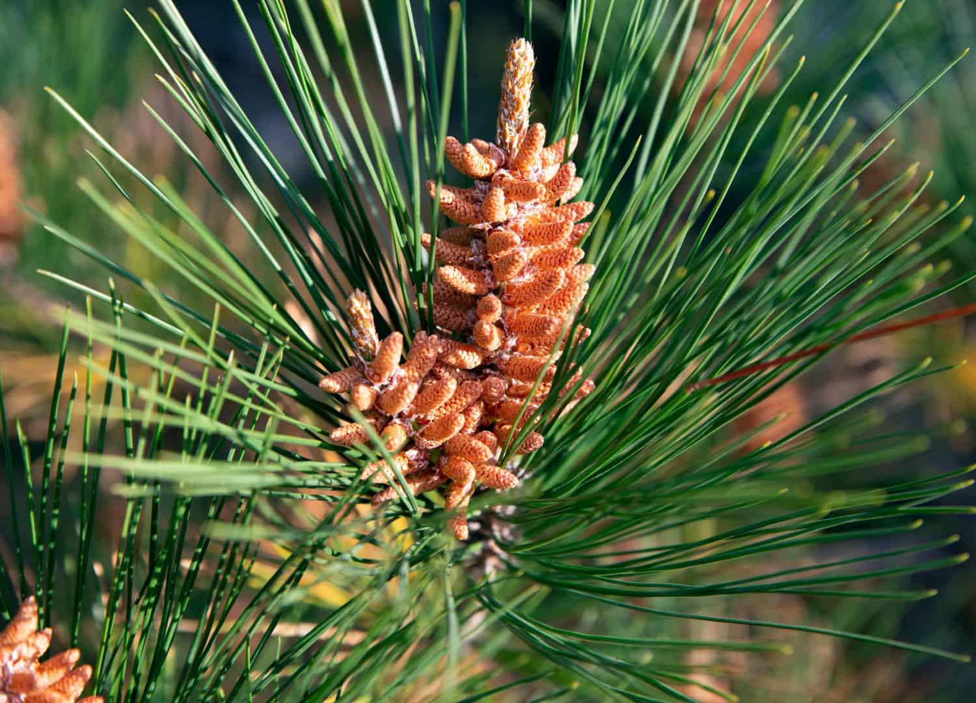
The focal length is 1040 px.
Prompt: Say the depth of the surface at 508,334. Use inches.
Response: approximately 7.3 inches

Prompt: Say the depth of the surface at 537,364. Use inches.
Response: approximately 7.1 inches

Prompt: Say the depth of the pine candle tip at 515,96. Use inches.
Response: approximately 7.0 inches

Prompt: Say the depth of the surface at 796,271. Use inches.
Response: approximately 7.0 inches

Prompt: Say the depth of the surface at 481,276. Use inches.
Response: approximately 7.2 inches

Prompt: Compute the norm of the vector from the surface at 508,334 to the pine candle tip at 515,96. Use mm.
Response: approximately 41 millimeters

